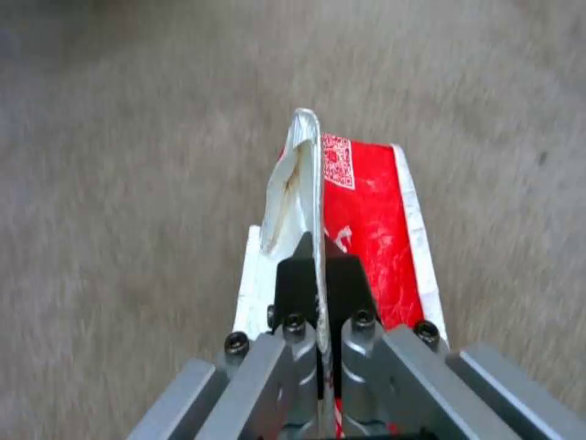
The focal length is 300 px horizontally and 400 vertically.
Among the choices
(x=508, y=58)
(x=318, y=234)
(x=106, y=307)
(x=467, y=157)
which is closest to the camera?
(x=318, y=234)

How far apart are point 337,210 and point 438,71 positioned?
0.196 m

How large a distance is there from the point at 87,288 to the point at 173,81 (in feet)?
0.485

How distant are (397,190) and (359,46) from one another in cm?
17.4

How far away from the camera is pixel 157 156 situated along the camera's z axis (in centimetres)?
21.6

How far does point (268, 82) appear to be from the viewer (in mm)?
262

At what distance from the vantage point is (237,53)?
0.922 feet

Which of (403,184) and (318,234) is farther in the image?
(403,184)

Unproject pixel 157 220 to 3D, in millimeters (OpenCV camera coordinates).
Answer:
(-86, 2, 191)

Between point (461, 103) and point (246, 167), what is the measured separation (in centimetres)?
19.2

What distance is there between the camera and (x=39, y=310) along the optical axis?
16.0 cm

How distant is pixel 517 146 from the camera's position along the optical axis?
0.239 metres

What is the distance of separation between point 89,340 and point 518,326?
0.768 feet

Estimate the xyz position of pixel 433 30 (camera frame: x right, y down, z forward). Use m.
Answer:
(0.150, -0.148, 0.318)

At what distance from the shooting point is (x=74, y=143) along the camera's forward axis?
21.8 centimetres

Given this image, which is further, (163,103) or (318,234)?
(163,103)

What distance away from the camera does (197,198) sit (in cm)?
20.0

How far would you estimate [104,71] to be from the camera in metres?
0.260

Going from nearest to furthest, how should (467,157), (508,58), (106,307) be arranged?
(106,307) < (467,157) < (508,58)

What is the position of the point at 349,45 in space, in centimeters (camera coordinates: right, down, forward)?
(5.6, -12.7, 29.7)

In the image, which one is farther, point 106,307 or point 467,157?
point 467,157

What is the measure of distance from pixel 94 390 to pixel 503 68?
1.236 feet

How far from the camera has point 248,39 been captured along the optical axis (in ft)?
0.961
